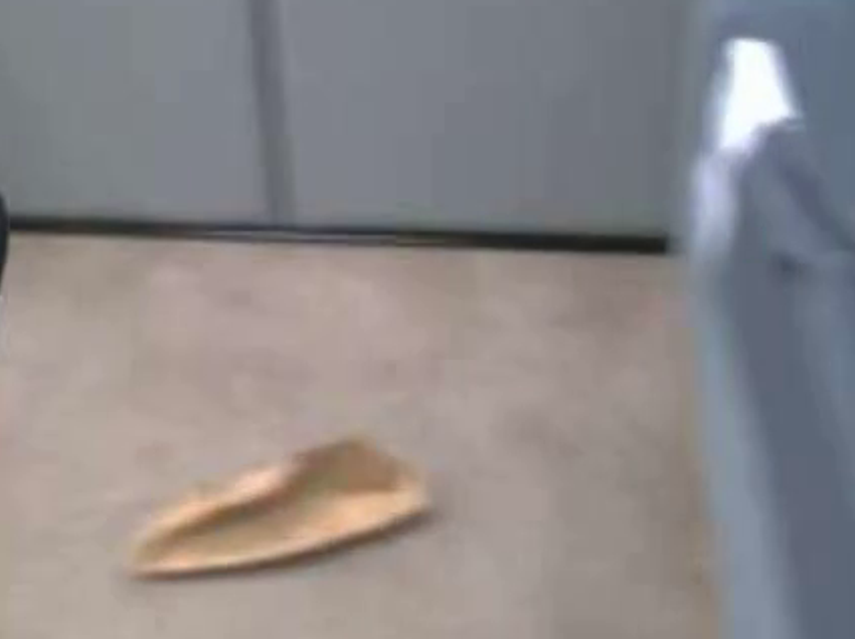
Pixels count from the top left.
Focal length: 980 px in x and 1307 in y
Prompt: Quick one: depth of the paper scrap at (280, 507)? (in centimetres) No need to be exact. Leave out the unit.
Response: 78

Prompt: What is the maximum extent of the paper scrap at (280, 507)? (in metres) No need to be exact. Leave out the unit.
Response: 0.23

